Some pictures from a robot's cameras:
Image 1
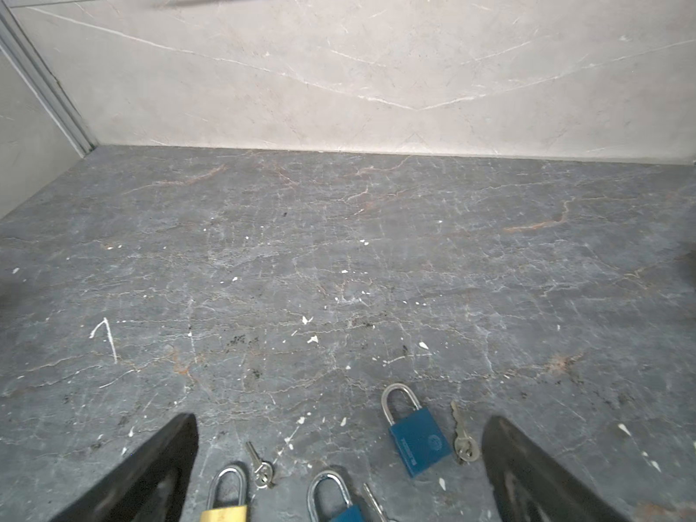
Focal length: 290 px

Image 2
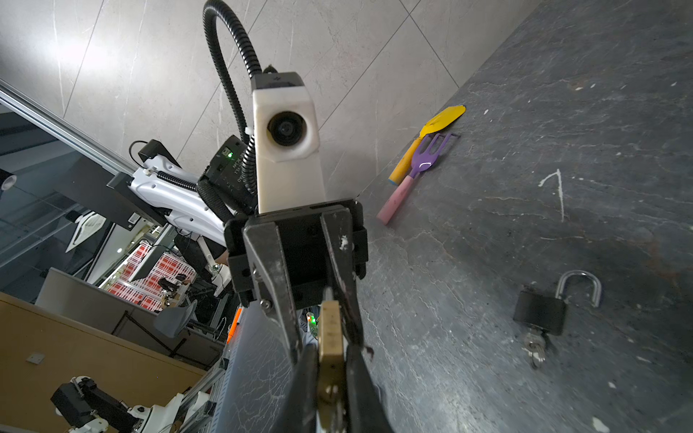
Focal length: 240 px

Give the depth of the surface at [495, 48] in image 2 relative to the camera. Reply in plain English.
Approximately 596 mm.
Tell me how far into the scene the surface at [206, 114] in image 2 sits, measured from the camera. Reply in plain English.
Looks like 622 mm.
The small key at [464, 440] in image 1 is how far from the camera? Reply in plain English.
The depth is 237 mm.
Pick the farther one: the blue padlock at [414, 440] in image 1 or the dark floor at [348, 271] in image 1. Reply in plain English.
The dark floor is the farther one.
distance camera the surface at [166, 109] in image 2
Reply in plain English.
Estimated at 610 mm.
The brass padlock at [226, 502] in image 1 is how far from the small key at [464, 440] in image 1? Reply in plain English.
About 192 mm apart.
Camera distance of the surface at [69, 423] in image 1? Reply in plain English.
Approximately 266 mm.
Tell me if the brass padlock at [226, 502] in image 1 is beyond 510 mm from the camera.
No
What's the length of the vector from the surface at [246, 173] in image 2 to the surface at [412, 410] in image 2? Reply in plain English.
289 mm
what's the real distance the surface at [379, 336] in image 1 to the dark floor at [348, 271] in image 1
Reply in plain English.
My estimate is 89 mm.
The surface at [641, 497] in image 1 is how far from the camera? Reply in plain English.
Its depth is about 211 mm.
